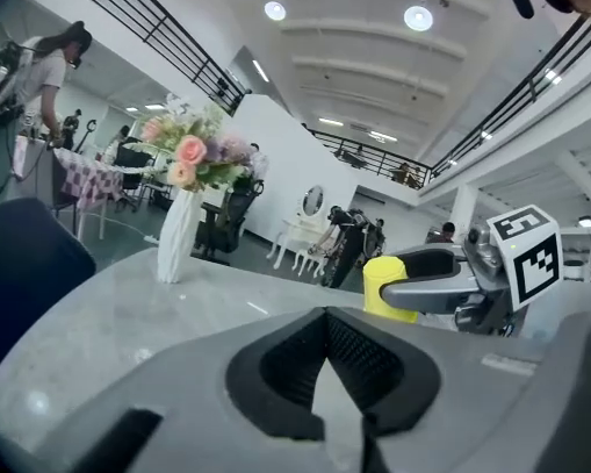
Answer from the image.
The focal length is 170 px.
the surface at (252, 122) z distance from camera:
4.1m
the surface at (170, 258) z distance from camera:
0.3m
the surface at (286, 63) z distance from camera:
4.7m
the surface at (361, 162) z distance from camera:
5.0m
the surface at (161, 205) z distance from camera:
3.2m
the surface at (469, 106) z distance from camera:
2.4m
camera depth of the surface at (389, 71):
3.6m
